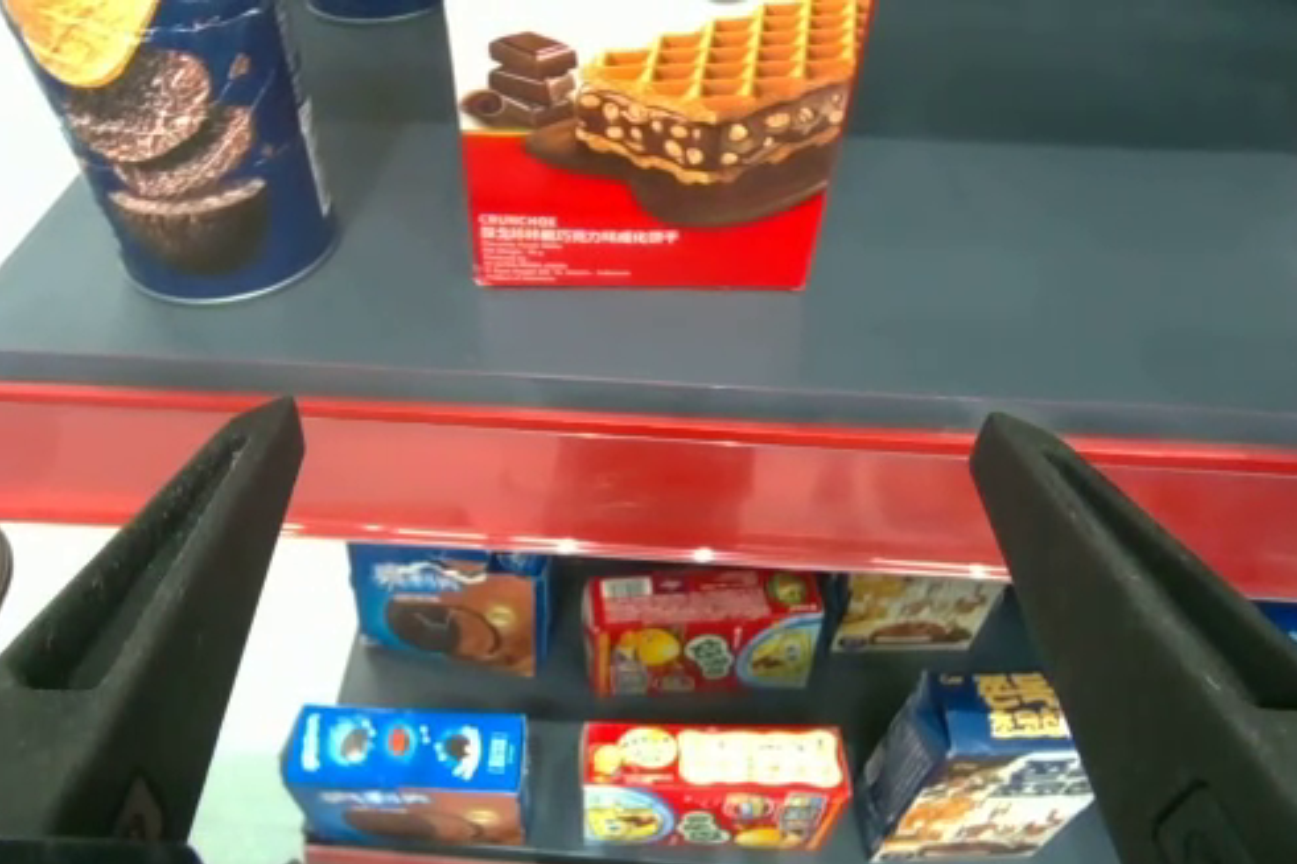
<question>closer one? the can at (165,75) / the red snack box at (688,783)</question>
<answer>It's the can.</answer>
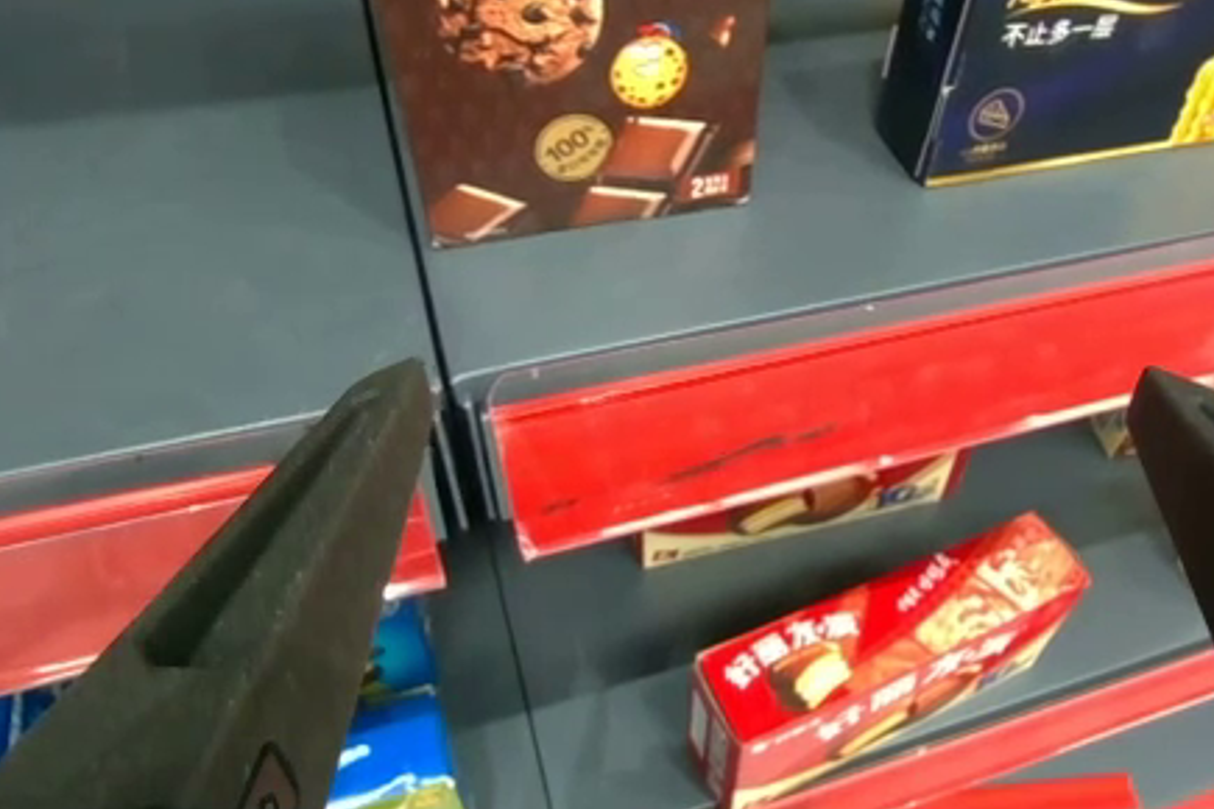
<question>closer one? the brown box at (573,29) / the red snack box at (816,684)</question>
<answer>It's the brown box.</answer>
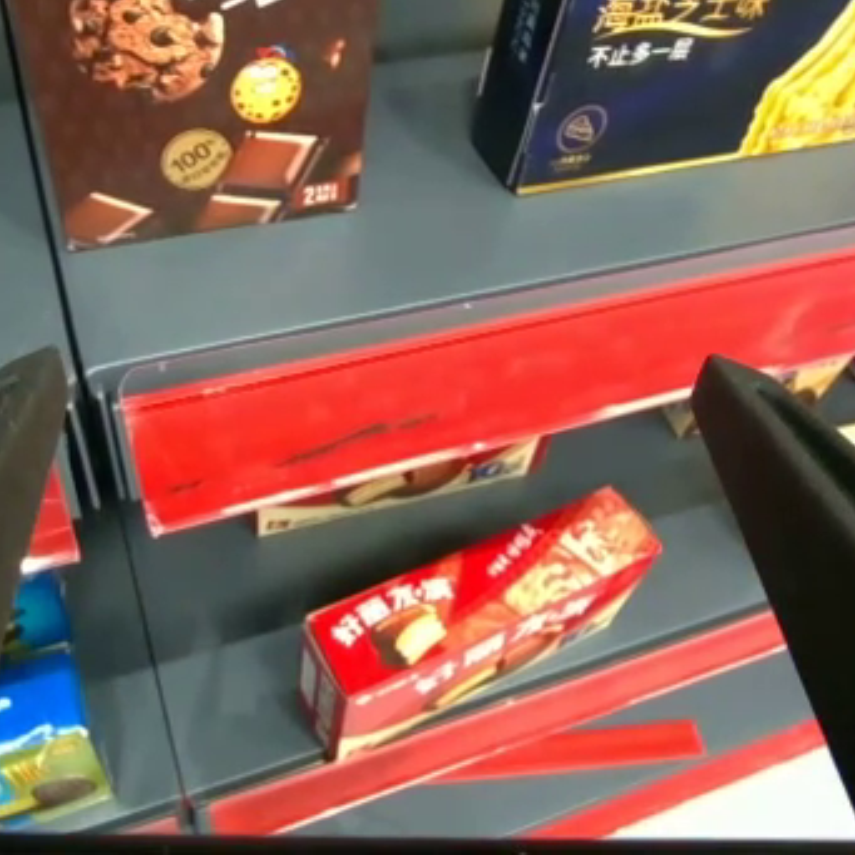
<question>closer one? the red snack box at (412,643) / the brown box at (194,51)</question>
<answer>It's the brown box.</answer>
